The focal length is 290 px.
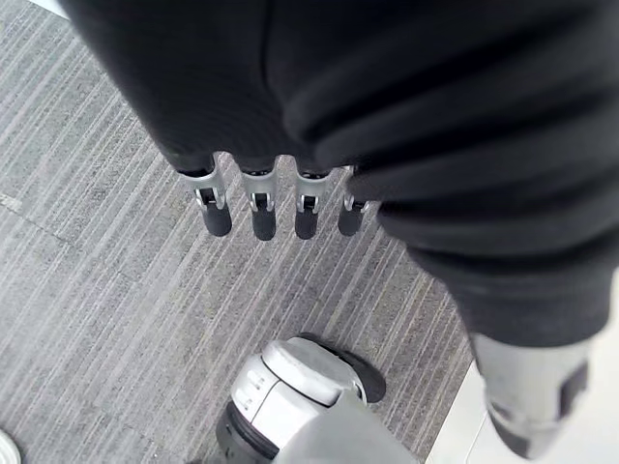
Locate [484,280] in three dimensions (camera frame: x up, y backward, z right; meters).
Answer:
(-0.011, -0.078, 0.044)

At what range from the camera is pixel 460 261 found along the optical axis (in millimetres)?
78

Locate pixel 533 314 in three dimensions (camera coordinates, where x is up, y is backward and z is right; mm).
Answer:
(-23, -91, 66)

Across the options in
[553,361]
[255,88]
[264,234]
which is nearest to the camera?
[255,88]

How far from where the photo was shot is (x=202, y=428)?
0.476 metres

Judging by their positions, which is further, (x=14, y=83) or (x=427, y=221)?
(x=14, y=83)

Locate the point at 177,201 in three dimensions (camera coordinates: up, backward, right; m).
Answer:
(0.067, -0.500, -0.242)

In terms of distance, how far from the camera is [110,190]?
49.1 centimetres

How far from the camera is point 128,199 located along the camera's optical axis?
49.3cm

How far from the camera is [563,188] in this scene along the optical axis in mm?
61

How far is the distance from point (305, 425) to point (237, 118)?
0.239 metres

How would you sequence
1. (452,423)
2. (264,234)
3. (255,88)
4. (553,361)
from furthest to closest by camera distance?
(452,423), (264,234), (553,361), (255,88)

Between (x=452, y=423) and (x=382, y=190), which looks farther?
(x=452, y=423)

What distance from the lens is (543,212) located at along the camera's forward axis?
6.4cm

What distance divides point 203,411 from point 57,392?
234 mm

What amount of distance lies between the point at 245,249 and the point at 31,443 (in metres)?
0.463

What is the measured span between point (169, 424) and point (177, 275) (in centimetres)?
24.1

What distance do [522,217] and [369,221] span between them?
454 mm

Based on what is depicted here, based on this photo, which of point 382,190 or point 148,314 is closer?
point 382,190

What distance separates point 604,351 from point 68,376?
752 millimetres

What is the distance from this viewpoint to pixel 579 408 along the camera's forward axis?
33.3 centimetres

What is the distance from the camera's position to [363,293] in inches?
19.81

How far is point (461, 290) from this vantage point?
0.278 feet
